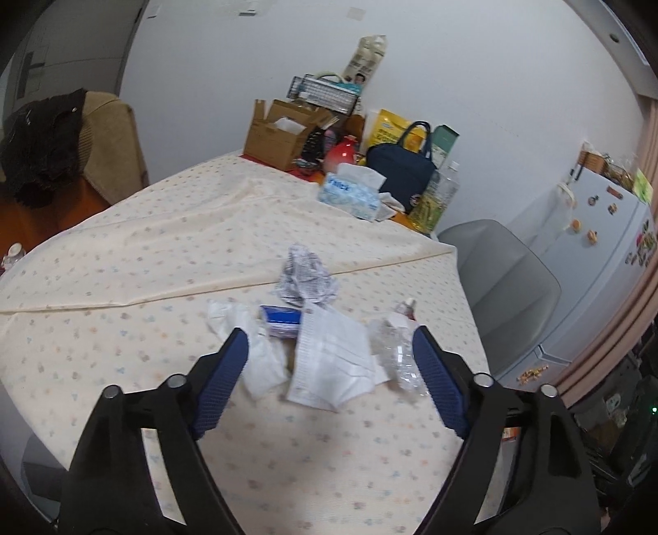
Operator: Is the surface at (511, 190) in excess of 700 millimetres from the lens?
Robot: yep
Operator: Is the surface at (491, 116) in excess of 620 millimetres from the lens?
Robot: yep
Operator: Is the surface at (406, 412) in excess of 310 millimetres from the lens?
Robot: nope
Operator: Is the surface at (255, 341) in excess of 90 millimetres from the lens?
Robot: yep
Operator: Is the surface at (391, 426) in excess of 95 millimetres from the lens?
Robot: yep
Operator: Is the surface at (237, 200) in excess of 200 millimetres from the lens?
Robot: yep
